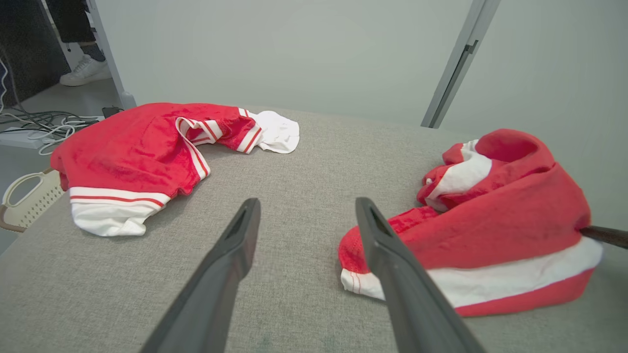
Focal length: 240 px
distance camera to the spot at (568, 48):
0.597 meters
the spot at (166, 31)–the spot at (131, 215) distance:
0.609 meters
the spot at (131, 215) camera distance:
0.217 meters
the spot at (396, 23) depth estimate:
0.590 meters
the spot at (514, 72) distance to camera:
0.652 meters
